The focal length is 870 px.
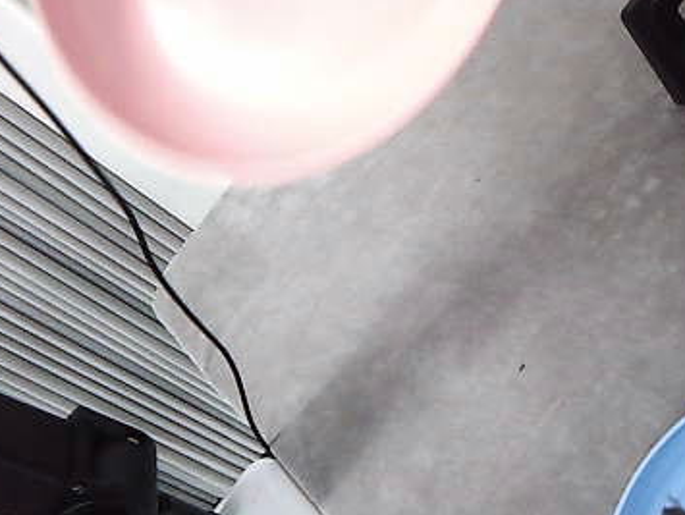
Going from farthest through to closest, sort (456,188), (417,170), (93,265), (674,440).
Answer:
1. (93,265)
2. (417,170)
3. (456,188)
4. (674,440)

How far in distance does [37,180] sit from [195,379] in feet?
1.628

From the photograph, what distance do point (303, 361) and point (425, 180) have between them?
172 mm

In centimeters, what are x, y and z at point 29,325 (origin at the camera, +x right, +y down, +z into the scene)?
(-53.9, 12.0, 156.4)

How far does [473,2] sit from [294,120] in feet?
0.254

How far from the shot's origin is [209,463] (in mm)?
1847

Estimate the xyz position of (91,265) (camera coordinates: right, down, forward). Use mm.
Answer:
(-439, 16, 1586)

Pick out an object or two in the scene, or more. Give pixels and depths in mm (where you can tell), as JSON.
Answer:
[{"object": "pink plate", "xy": [271, 6], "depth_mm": 334}, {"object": "black cable", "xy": [118, 197]}]

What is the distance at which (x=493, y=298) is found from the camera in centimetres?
56.6

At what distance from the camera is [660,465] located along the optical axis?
0.383m

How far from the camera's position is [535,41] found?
0.691 metres

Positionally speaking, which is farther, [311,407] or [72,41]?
[311,407]

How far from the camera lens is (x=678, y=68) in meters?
0.518

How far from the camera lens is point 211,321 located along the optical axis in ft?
2.625

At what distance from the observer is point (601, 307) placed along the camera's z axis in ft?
1.638

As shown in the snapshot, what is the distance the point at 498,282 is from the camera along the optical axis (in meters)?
0.570

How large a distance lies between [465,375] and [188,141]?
278 millimetres

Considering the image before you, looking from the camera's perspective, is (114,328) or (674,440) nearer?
(674,440)
